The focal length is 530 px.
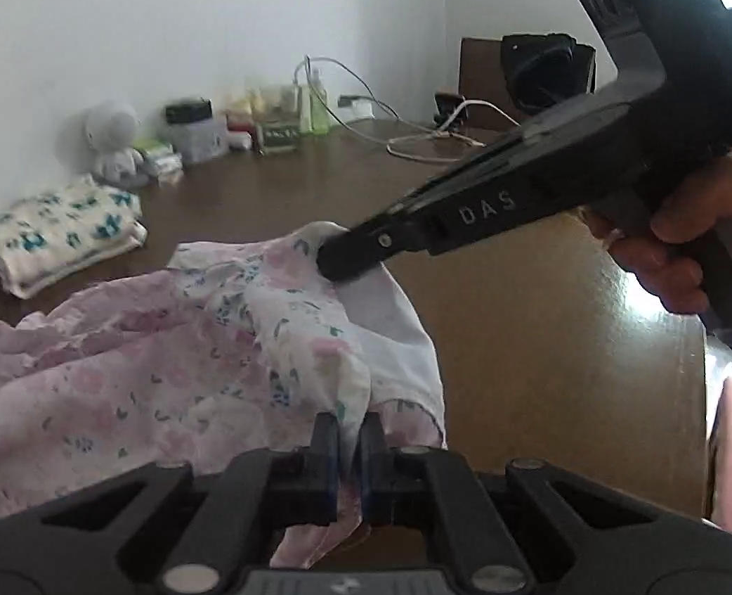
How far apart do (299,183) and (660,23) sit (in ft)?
1.86

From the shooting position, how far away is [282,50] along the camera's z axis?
979mm

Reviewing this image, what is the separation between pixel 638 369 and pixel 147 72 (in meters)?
0.79

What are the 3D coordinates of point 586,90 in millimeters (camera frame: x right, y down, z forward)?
(588, -546, 1215)

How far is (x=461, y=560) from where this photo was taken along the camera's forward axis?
0.210 feet

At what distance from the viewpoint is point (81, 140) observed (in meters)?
0.67

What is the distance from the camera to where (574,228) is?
21.42 inches

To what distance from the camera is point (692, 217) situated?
0.16m

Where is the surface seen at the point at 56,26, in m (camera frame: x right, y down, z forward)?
(-0.435, -0.387, 0.570)

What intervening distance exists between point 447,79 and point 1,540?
1.78 meters

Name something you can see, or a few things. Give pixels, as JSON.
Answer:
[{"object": "floral garment", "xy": [123, 370]}]

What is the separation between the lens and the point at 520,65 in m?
1.24

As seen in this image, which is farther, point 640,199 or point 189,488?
point 640,199

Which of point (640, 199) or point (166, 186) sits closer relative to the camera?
point (640, 199)

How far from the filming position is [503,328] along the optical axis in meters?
0.37

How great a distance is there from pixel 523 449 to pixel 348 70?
3.636 feet

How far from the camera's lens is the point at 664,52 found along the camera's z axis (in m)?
0.14

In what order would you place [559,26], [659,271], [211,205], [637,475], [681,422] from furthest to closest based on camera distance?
[559,26] → [211,205] → [681,422] → [637,475] → [659,271]
